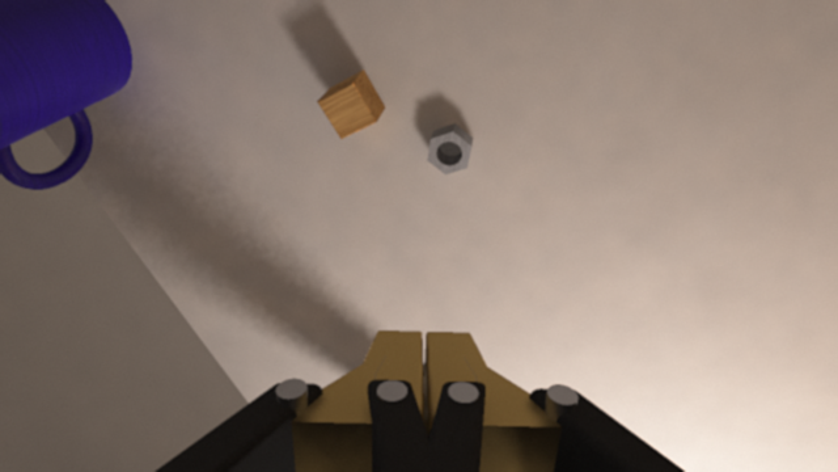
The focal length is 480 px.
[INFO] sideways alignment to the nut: Right 0.021 meters.
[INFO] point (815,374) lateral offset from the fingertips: Right 0.307 meters.
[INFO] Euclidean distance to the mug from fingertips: 0.273 meters.
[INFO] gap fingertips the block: 0.209 meters.
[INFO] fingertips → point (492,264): 0.266 meters.
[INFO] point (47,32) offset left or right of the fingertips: Left 0.193 meters.
